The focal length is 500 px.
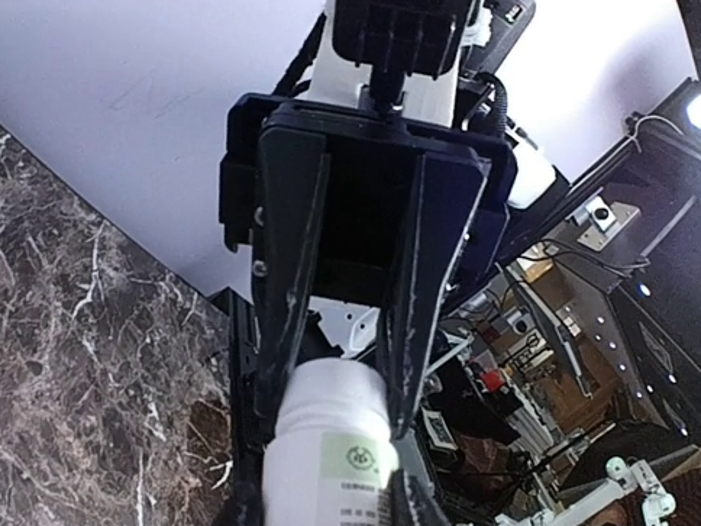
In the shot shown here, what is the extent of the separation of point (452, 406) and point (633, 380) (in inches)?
126.18

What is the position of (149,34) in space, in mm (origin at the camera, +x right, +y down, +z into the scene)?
(-257, -295, 559)

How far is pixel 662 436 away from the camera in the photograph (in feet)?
7.434

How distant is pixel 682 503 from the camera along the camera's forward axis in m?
0.836

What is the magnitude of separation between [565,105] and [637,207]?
23.5 cm

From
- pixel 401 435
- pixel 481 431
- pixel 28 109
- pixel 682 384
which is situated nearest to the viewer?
pixel 401 435

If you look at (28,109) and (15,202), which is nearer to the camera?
(15,202)

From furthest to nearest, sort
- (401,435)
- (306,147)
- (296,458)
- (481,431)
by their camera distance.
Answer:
1. (481,431)
2. (306,147)
3. (401,435)
4. (296,458)

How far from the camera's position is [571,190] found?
0.828 meters

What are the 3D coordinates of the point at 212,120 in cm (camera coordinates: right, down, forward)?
(-18.8, -19.4, 64.2)

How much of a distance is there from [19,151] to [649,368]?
6.115m

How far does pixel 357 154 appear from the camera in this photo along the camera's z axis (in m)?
0.152

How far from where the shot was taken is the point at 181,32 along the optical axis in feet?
1.866

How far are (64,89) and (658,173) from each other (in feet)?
3.134

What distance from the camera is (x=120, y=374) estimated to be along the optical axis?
0.452 metres

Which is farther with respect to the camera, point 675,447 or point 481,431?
point 481,431

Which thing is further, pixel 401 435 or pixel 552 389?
pixel 552 389

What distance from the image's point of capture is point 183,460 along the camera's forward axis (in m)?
0.448

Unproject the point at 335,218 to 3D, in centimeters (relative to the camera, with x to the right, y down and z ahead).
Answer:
(-0.5, -1.5, 16.9)

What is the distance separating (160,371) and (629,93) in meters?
0.853

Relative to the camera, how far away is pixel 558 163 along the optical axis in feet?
2.613

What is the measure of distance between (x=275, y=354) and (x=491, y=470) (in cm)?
373.7

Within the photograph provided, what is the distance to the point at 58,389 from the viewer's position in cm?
37.0
